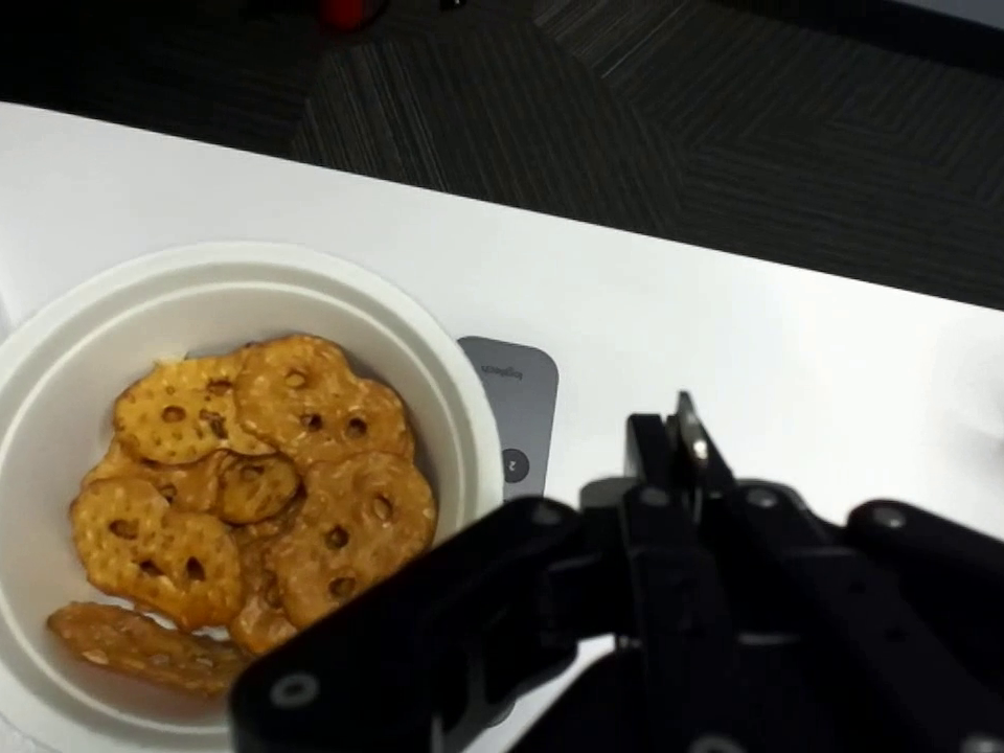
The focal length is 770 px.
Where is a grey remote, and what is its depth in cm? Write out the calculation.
Location: (517, 369)
Edges: (504, 342), (545, 480)
Apparent span = √((545 - 504)² + (480 - 342)²) = 144 px
Physical span ≈ 5.7 cm
Depth = focal length · physical span / apparent span = 770 · 5.7 / 144 = 30.5 cm
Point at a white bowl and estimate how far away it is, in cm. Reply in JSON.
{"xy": [196, 299], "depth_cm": 24.6}
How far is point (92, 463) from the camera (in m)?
0.248
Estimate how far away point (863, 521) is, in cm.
12.0
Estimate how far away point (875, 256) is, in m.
1.308
